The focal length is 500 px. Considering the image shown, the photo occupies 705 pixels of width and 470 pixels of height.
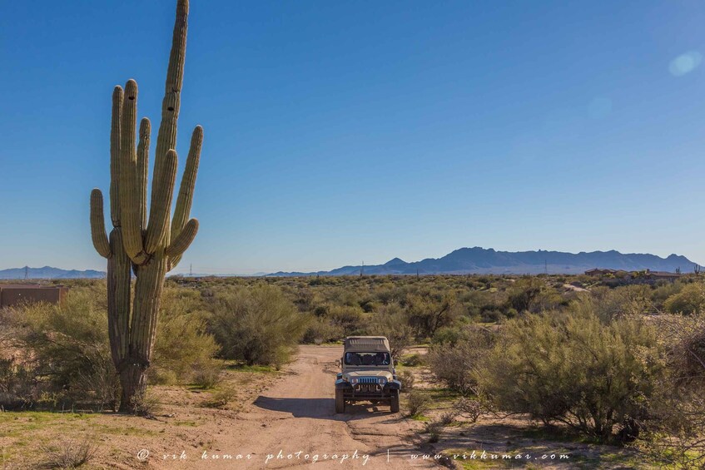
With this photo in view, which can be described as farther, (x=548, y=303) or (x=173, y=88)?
(x=548, y=303)

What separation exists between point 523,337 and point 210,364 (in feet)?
31.1

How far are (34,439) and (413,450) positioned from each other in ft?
20.2

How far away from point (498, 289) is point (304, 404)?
129 ft

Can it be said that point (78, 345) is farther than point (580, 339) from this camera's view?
Yes

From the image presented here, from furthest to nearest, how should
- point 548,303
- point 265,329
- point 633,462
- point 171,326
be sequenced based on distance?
point 548,303 > point 265,329 > point 171,326 > point 633,462

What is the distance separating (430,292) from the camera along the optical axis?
40156 mm

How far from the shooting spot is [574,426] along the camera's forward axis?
9539mm

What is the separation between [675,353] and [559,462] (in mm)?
2796

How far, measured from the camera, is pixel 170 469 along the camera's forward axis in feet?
24.6

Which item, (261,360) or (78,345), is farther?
(261,360)

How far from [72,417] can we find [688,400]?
10.2 meters

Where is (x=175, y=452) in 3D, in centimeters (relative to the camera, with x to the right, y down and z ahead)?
(-293, 360, 828)

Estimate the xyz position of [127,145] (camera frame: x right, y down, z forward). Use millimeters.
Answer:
(-4699, -1880, 10461)

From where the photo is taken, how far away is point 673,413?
249 inches

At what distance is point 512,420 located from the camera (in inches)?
449

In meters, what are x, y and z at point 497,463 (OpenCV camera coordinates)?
(2.34, 3.70, 8.09)

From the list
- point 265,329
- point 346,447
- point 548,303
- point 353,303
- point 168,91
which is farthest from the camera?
point 353,303

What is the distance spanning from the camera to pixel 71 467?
256 inches

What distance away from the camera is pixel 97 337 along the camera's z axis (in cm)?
1222

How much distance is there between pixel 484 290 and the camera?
5153 centimetres

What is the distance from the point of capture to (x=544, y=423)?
998 cm

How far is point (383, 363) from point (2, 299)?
2223 cm
